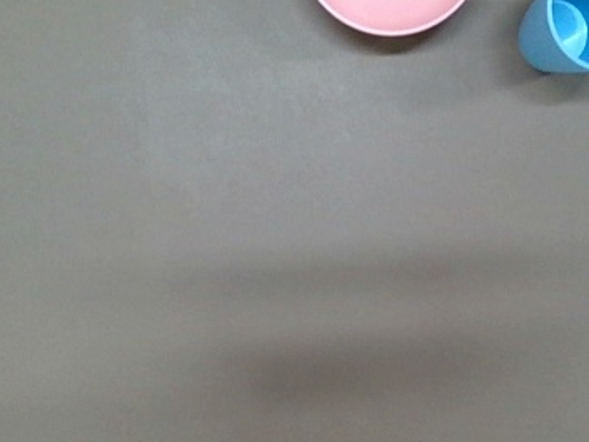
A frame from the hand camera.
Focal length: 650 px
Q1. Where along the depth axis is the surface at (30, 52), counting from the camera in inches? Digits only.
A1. 20.8

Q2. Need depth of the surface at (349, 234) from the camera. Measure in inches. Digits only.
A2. 20.9

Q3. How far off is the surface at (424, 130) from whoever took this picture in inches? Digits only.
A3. 20.5

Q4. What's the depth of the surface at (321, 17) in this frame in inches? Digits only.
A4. 20.4

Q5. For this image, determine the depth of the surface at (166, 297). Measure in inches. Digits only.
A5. 21.3

